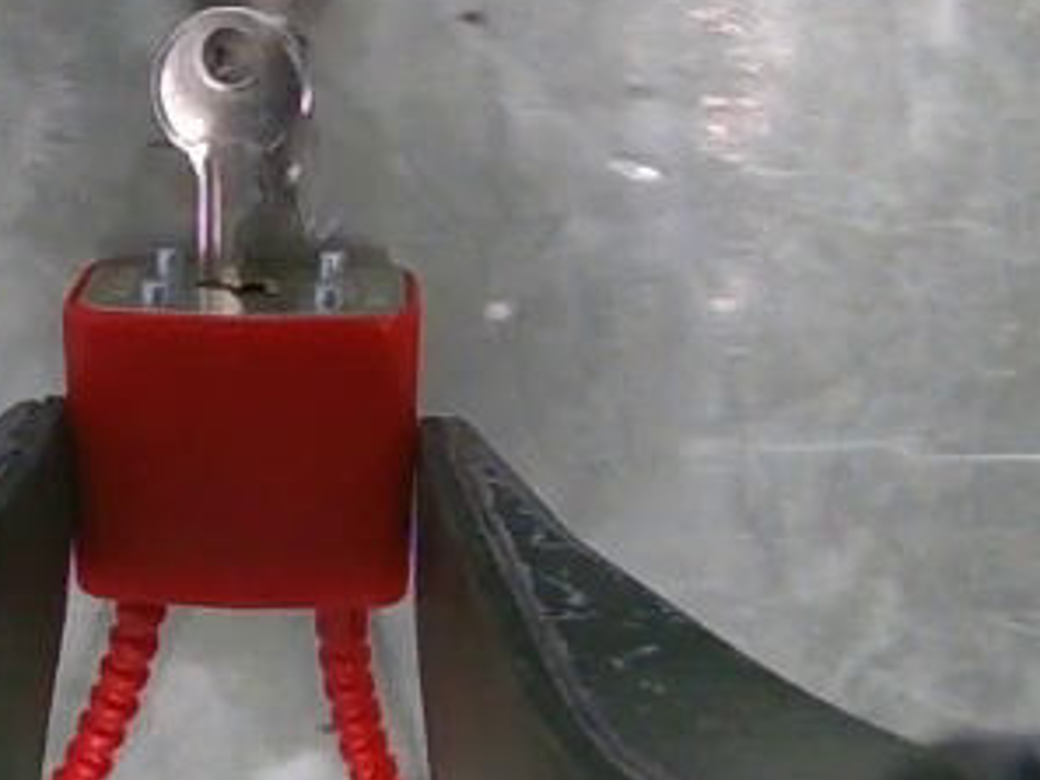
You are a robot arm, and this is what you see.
Is a leftward sweep from the image centre the one that risks meeting the red lock? Answer: yes
The red lock would linger in the frame longest under a pan in which direction, right or left? Answer: left
